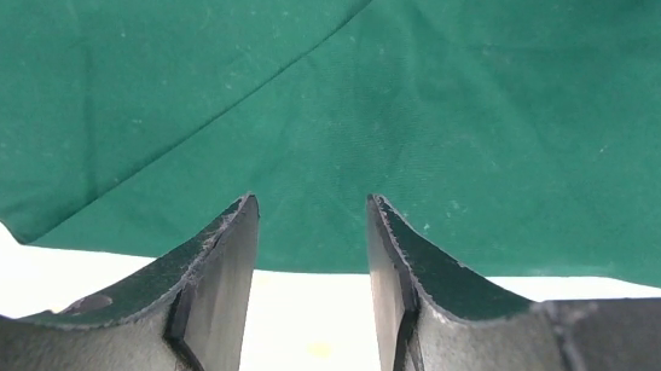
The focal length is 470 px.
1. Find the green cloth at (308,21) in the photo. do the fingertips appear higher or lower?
lower
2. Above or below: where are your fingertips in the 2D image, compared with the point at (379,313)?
above
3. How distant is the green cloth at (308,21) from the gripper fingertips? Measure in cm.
15.5
